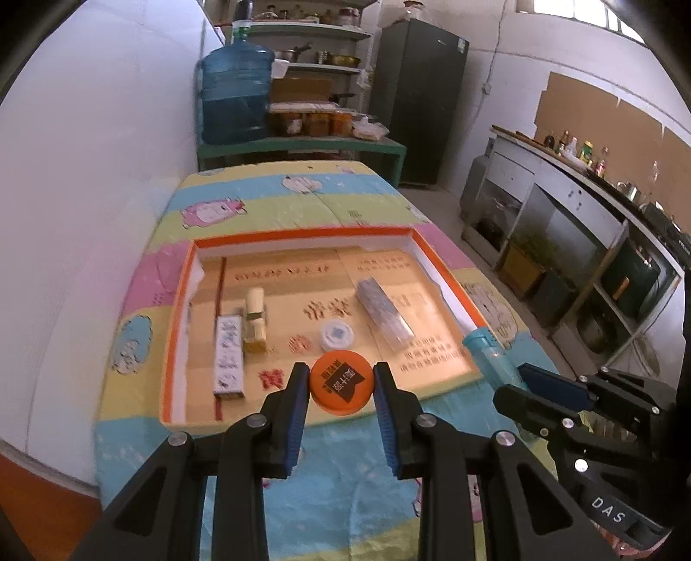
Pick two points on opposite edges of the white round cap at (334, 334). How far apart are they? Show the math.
Physical span ≈ 3.0 cm
Edges: (320, 336), (353, 332)
Span in pixels = sqrt((353 - 320)^2 + (336 - 332)^2) = 33 px
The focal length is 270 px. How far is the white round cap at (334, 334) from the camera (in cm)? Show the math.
Distance = focal length * physical span / span in pixels = 270 * 3.0 / 33 = 24.5 cm
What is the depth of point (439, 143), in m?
1.846
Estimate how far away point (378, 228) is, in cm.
35.2
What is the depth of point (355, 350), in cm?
24.3
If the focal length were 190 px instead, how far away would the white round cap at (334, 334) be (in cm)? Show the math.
Distance = focal length * physical span / span in pixels = 190 * 3.0 / 33 = 17.3 cm
